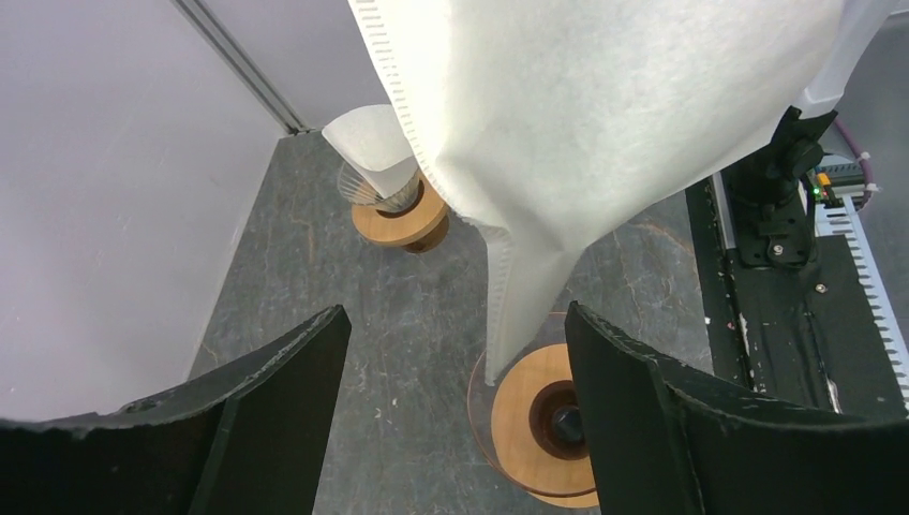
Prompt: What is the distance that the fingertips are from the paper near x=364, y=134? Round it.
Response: 14 in in a straight line.

